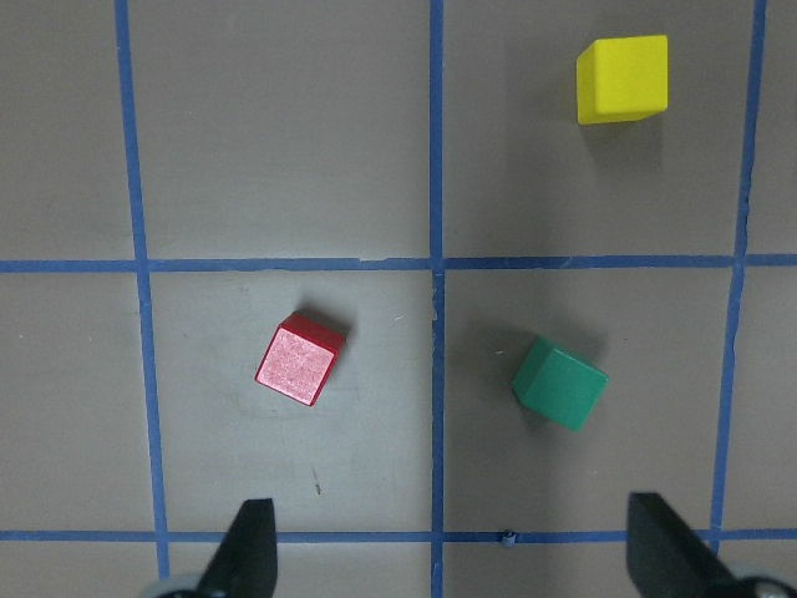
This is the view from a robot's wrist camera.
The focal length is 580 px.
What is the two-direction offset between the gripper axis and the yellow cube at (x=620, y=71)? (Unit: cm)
13.5 cm to the right; 18.7 cm up
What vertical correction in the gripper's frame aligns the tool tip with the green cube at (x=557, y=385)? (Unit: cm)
3.5 cm down
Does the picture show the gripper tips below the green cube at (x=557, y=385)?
Yes
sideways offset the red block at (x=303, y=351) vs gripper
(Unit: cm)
8.7 cm to the left
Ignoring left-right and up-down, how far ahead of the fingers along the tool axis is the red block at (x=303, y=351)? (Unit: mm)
263 mm
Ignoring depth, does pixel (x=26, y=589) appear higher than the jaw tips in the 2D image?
No
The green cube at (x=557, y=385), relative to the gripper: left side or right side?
Right
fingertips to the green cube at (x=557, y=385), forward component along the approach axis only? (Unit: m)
0.267 m
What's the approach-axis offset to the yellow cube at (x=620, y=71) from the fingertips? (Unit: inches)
10.2 in
